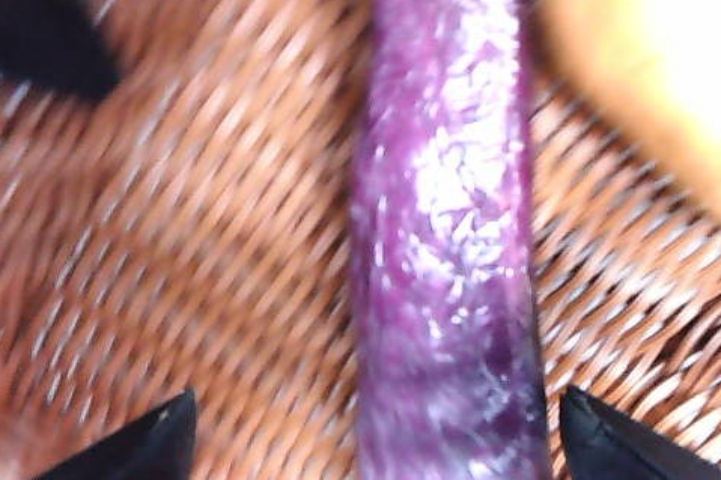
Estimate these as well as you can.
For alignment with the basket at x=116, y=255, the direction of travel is left.
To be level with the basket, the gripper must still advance 2 cm.
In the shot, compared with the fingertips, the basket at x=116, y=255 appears higher.
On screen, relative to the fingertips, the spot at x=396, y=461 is lower.
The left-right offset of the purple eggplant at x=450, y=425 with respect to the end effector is 1 cm right.
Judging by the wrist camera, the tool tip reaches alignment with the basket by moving up.
